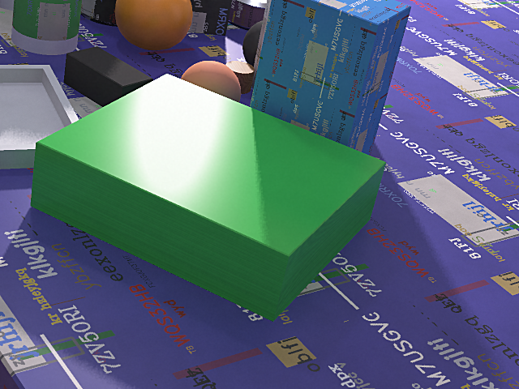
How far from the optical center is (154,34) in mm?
1015

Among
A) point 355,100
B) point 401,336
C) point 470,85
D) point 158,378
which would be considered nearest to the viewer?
point 158,378

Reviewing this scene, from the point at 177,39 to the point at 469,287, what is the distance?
414mm

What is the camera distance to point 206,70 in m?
0.902

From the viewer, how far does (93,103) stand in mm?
928

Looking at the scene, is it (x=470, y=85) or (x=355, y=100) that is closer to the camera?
(x=355, y=100)

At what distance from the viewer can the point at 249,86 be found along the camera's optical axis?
1004 millimetres

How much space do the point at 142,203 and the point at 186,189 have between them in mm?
32

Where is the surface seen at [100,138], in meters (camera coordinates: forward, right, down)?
(0.758, -0.117, -0.041)

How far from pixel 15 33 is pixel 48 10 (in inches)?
1.86

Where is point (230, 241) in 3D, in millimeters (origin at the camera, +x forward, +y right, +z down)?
(689, -19, 32)

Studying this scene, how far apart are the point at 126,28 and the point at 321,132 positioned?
283 mm

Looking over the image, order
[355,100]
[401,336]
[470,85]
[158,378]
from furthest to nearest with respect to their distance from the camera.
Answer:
[470,85] → [355,100] → [401,336] → [158,378]

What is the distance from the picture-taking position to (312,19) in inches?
31.68

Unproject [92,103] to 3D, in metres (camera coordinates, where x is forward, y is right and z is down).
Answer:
(0.927, -0.150, -0.082)

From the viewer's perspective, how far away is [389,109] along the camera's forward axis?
1039 mm

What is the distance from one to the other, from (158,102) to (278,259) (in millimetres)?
212

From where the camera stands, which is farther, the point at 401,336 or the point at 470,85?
the point at 470,85

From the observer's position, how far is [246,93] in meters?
1.007

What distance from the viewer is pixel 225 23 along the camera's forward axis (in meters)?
1.115

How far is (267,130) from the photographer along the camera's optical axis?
0.820 m

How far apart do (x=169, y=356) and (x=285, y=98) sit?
277 millimetres

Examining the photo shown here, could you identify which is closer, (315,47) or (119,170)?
(119,170)
